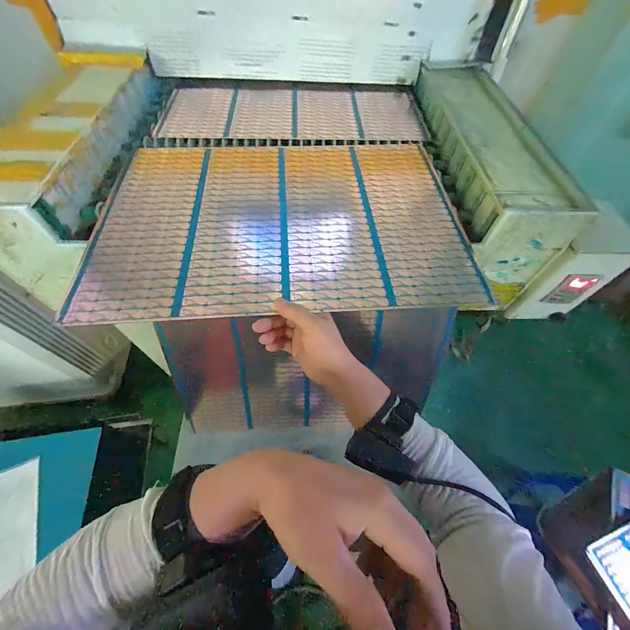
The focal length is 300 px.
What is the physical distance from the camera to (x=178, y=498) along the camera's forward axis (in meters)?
0.239

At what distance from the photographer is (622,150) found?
1.006 meters

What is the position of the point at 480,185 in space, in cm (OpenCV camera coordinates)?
(28.5, -22.4, 51.5)

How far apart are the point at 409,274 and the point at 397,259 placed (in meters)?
0.031

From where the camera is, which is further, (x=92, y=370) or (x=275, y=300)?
(x=92, y=370)

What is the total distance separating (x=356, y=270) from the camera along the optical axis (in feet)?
1.461

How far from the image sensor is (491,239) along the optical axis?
48.3 cm

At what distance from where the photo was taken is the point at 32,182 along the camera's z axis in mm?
450

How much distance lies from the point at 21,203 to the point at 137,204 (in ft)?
0.481

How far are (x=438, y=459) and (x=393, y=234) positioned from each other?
0.334 metres

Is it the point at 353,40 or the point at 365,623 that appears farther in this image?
the point at 353,40

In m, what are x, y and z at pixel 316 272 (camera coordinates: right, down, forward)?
(0.001, -0.063, 0.441)

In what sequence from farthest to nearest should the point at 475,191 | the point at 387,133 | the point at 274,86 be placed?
the point at 274,86
the point at 387,133
the point at 475,191

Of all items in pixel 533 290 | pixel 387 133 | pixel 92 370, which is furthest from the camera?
pixel 92 370

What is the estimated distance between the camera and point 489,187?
493 millimetres

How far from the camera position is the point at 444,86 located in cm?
68.7

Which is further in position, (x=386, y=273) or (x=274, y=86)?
(x=274, y=86)

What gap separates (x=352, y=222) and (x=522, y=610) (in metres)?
0.482

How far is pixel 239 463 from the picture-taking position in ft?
0.805

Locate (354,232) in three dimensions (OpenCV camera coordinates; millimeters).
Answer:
(65, -137, 493)

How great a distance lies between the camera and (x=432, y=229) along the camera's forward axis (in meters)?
0.504

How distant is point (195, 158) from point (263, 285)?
1.159 feet

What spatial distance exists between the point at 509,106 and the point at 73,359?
147.0 cm
